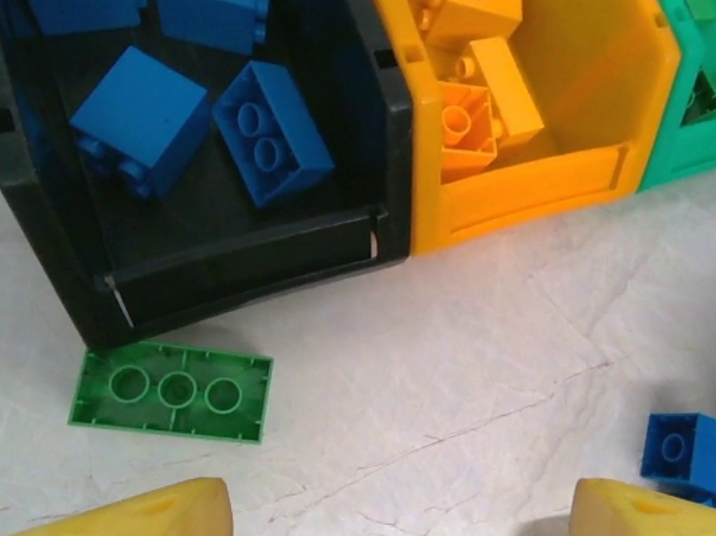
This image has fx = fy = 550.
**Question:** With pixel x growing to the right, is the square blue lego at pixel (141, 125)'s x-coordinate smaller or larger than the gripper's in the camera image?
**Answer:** smaller

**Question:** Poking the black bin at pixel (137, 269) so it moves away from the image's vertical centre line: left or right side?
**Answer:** right

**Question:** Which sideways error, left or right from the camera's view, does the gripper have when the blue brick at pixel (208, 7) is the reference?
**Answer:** right

